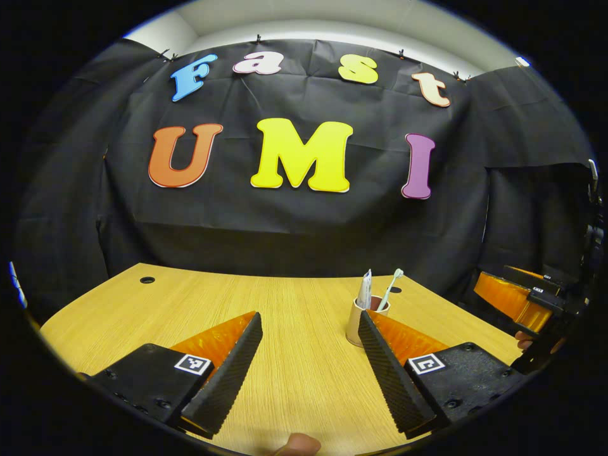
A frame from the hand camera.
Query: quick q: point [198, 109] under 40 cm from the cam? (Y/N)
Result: N
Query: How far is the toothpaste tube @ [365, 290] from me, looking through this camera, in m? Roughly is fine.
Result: roughly 0.33 m
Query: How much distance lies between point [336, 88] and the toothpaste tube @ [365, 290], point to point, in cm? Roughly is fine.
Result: roughly 68 cm
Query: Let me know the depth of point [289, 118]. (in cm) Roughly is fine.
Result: roughly 54 cm
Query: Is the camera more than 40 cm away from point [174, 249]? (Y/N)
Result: Y
